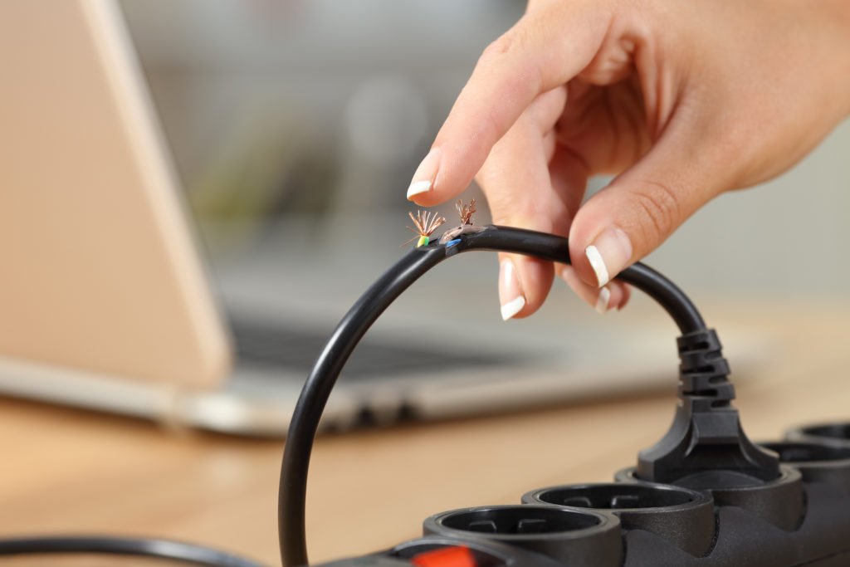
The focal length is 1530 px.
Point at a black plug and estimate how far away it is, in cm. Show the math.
Position in the image: (705, 428)
Edge pixels: (697, 331), (710, 486)
Apparent span = √((710 - 697)² + (486 - 331)²) = 156 px
Actual span ≈ 4.2 cm
Depth = focal length × actual span / apparent span = 1530 × 4.2 / 156 = 41.2 cm
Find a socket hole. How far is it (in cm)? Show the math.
Position in the image: (519, 520)
Edge pixels: (440, 521), (598, 520)
Apparent span = √((598 - 440)² + (521 - 520)²) = 158 px
Actual span ≈ 3.8 cm
Depth = focal length × actual span / apparent span = 1530 × 3.8 / 158 = 36.8 cm
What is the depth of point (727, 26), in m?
0.49
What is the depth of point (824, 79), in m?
0.52
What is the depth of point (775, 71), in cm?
50.5
